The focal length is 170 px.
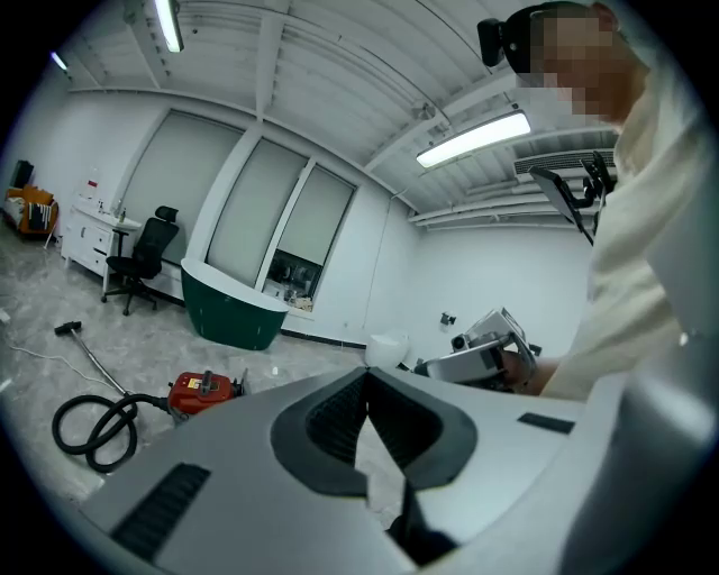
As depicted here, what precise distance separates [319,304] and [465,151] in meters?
2.638

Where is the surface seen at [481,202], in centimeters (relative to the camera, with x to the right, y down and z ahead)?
(152.9, -109.7, 179.5)

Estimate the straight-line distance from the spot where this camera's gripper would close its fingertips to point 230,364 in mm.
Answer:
1752

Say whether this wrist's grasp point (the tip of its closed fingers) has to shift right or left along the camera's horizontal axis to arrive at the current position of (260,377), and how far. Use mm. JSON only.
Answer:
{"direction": "left", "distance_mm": 913}

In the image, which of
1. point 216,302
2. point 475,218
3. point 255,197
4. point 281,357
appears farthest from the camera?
point 475,218

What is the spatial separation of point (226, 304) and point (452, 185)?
10.607 ft

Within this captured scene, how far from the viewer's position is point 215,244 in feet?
6.097

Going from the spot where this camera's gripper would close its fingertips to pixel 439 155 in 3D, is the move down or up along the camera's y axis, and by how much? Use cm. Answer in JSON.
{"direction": "up", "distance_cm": 143.5}

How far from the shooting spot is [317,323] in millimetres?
2564

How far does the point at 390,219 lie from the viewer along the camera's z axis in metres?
2.892

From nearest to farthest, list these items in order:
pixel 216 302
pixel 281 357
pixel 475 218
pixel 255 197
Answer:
pixel 216 302 < pixel 281 357 < pixel 255 197 < pixel 475 218

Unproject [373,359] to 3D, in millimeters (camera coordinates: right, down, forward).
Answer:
(155, 1059, 2356)

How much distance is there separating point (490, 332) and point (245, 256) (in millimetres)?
2662

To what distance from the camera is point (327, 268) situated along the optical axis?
252.0 centimetres

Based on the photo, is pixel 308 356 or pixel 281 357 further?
pixel 308 356

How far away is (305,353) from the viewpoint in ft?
6.809

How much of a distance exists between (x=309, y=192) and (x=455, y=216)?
228.2cm

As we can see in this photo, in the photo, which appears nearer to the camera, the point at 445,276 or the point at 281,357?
the point at 281,357

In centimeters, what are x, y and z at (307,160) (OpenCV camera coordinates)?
(-85.9, -197.5, 219.1)

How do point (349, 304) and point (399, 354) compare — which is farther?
point (349, 304)

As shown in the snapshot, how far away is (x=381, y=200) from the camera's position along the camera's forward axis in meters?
2.758

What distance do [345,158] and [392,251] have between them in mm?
1710

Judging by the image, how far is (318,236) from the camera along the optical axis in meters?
2.552

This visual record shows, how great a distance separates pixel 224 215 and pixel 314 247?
1.396m

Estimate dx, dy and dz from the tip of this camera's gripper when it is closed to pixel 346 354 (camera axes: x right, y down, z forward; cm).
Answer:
(-26.4, 100.1, 244.7)

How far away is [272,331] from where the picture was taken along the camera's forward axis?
5.632ft

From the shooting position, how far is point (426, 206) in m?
2.946
